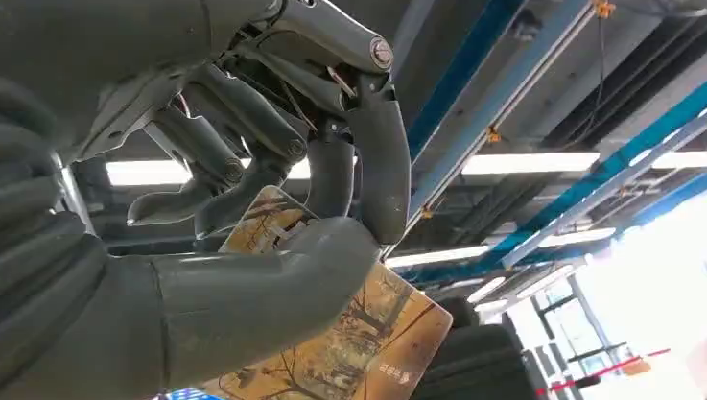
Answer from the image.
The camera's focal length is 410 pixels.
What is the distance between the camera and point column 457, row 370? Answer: approximately 370 millimeters
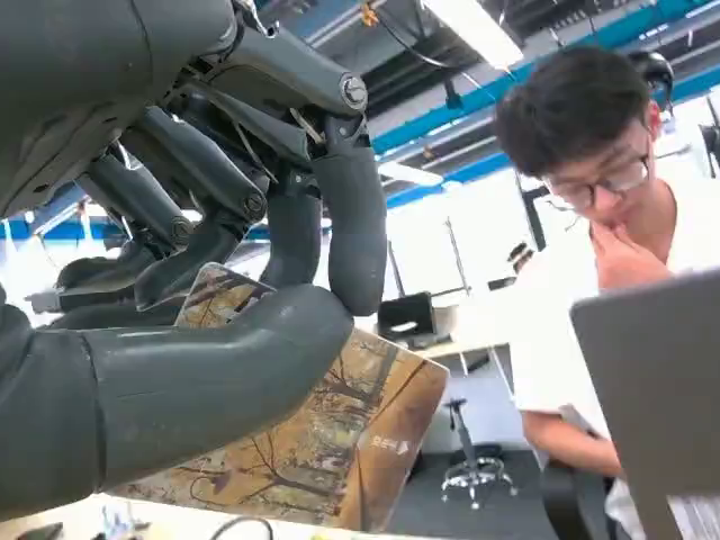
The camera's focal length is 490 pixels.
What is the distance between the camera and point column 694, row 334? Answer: approximately 197 millimeters
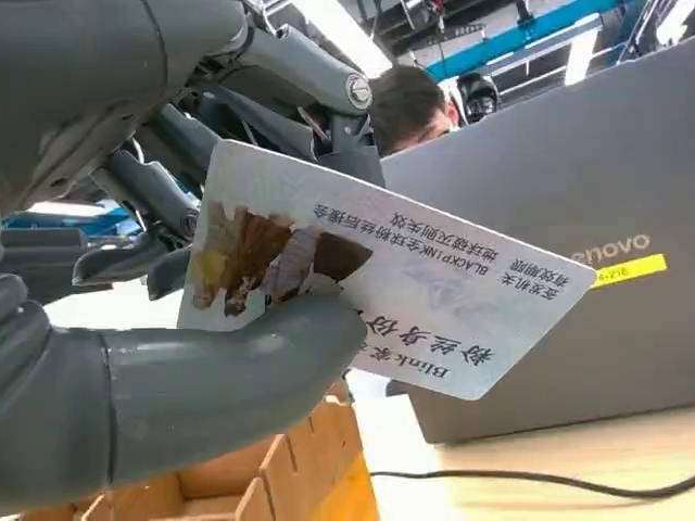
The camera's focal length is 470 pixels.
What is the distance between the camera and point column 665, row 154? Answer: approximately 323 millimeters
